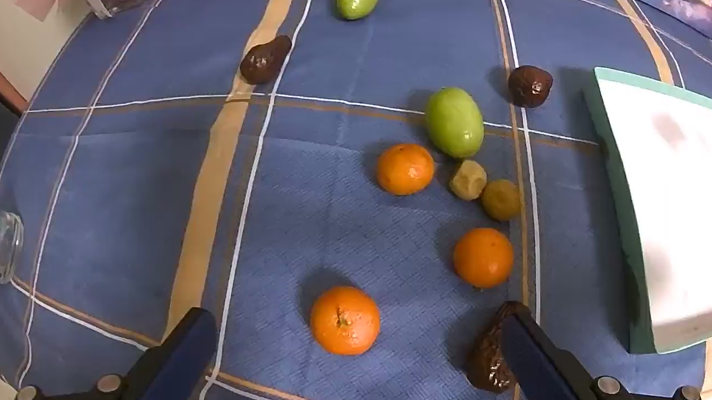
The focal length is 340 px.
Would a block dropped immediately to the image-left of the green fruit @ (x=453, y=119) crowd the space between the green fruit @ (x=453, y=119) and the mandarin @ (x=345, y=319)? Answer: Yes
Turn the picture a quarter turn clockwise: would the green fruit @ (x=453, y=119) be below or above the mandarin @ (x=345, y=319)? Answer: Below
